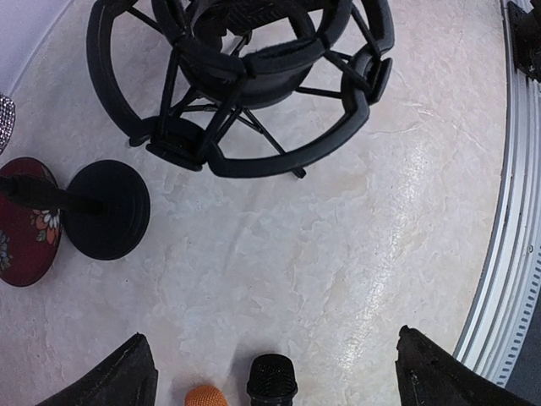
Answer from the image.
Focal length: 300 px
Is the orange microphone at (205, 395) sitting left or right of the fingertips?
Left.
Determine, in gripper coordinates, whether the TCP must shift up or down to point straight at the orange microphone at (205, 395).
Down.
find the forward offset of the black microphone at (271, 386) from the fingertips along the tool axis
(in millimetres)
Roughly 79 millimetres.
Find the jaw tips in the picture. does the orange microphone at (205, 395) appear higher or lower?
Lower.
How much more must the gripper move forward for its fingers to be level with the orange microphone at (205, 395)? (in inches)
Roughly 3.1 inches.
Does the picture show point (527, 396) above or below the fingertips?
Below.
